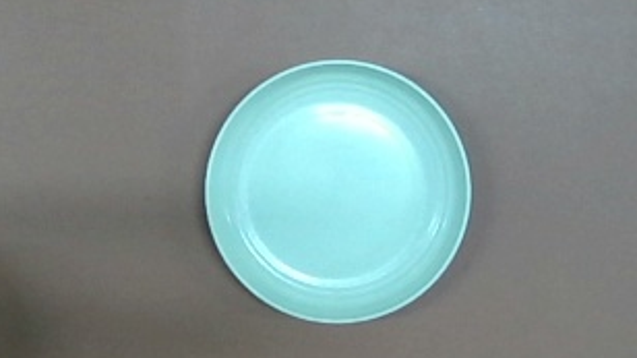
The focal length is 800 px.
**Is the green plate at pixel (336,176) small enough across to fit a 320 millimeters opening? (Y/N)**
Y.

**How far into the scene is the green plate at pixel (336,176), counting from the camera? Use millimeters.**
606 millimeters.

